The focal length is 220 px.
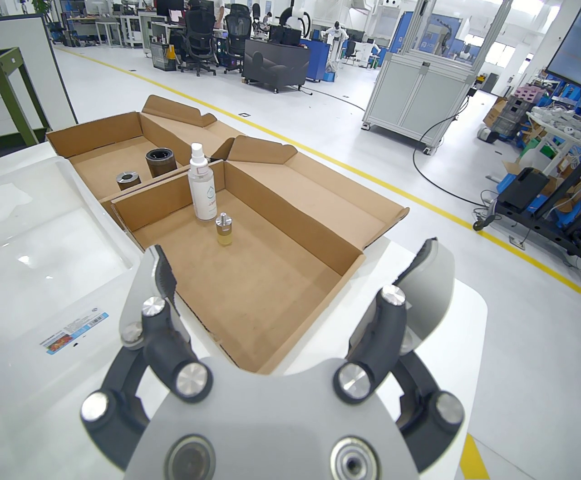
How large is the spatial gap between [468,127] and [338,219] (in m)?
5.189

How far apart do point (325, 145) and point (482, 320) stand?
7.060 ft

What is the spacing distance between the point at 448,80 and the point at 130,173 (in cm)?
293.2

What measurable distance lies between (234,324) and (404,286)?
25.3 cm

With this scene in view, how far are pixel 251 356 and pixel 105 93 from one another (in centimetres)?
354.9

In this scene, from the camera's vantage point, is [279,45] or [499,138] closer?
[279,45]

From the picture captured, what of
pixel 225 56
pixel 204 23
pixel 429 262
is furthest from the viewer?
pixel 225 56

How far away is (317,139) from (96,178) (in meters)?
2.166

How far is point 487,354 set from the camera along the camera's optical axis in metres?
0.889

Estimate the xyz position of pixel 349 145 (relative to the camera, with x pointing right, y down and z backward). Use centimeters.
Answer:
(70.9, -93.2, -232.7)

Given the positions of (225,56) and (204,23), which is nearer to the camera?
(204,23)

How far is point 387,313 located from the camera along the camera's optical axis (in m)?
0.077

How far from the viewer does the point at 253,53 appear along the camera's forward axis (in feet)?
10.476

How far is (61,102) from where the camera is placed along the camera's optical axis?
1.426m

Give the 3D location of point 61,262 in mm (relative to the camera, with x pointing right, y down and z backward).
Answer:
(-346, 47, -321)

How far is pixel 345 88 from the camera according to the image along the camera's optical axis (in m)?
4.564

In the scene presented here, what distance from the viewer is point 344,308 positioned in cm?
33.3

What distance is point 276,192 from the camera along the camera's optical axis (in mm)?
390

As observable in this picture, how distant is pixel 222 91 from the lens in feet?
10.087

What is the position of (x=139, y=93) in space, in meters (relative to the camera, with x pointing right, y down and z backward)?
(-1.789, -1.709, -2.583)

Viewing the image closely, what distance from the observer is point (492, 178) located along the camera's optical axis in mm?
2278

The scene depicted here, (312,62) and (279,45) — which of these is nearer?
(279,45)

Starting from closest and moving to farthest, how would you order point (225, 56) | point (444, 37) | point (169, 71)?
point (444, 37) < point (169, 71) < point (225, 56)
